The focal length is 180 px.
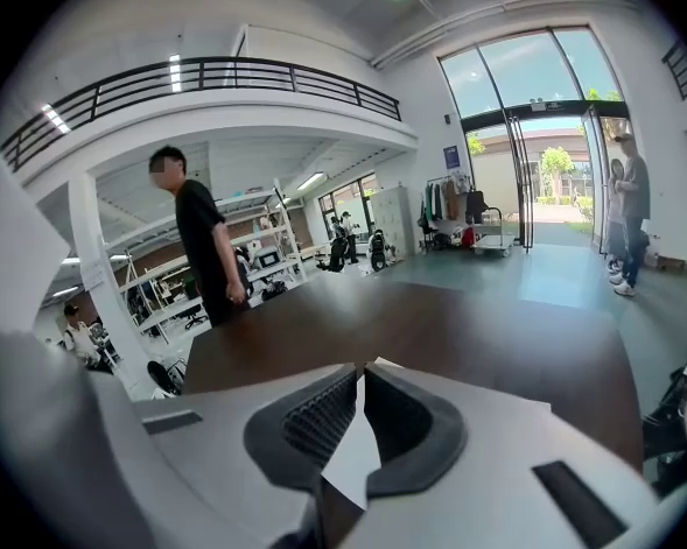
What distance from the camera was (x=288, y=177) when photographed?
12.968 ft

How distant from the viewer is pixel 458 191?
2.586 metres

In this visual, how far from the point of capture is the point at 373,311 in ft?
1.772

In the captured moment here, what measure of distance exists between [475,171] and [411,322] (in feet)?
12.732

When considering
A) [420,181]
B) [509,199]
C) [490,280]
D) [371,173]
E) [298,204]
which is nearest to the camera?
[490,280]

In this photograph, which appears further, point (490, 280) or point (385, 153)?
point (385, 153)

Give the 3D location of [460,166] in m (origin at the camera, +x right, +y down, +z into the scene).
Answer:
(2.176, -2.099, 2.617)

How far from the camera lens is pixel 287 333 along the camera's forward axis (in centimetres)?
55.5

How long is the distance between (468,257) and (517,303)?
2.956 meters

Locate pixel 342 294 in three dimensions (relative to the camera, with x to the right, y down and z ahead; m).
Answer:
(-0.005, 0.083, 0.729)

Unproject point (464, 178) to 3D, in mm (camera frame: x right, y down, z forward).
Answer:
(2098, -1712, 2452)

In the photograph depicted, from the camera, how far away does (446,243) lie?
3.231 m

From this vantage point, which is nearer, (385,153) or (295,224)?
(385,153)

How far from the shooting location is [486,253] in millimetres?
2550

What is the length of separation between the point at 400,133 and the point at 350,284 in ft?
11.531

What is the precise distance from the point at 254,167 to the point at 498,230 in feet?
14.484

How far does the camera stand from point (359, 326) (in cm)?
49.0

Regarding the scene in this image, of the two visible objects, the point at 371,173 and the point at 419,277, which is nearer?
the point at 419,277

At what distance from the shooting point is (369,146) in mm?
3263

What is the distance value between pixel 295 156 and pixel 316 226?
286.6 cm

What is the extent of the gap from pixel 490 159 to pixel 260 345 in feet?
13.940

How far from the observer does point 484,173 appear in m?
2.493

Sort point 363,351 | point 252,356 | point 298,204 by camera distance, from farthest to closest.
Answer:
1. point 298,204
2. point 252,356
3. point 363,351
